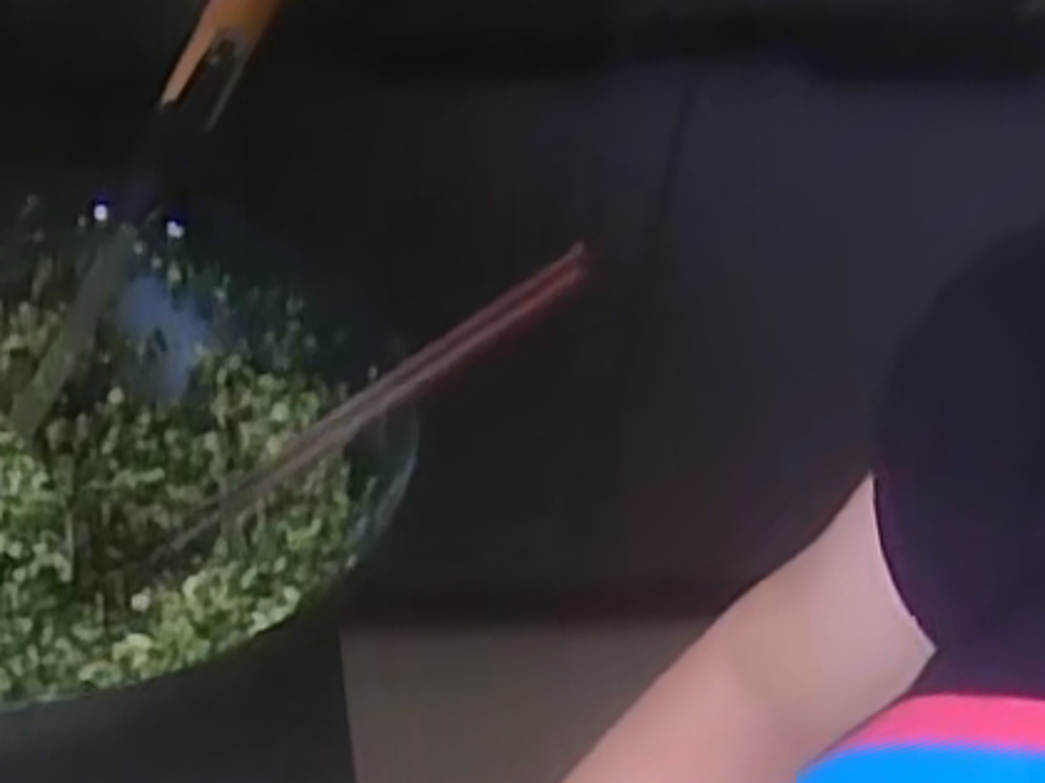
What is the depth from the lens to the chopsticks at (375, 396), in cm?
64.1
